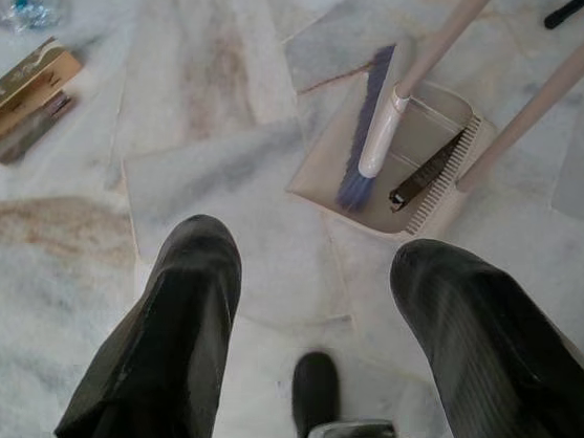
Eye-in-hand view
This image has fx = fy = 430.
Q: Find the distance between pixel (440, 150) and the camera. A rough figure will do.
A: 70 cm.
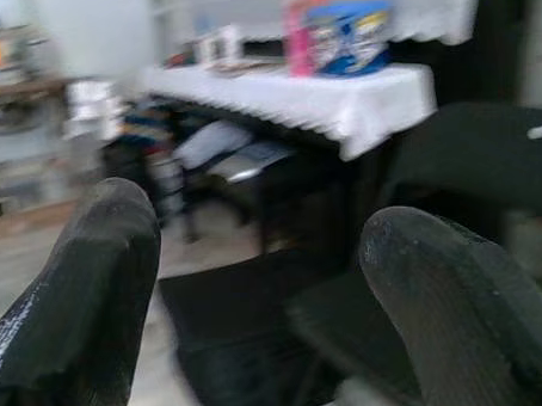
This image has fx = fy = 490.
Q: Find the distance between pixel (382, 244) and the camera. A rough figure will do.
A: 10 cm.
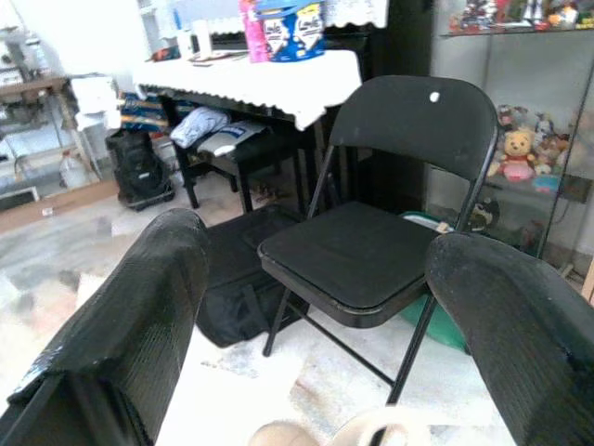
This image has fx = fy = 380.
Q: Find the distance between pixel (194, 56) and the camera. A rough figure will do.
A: 165 cm.
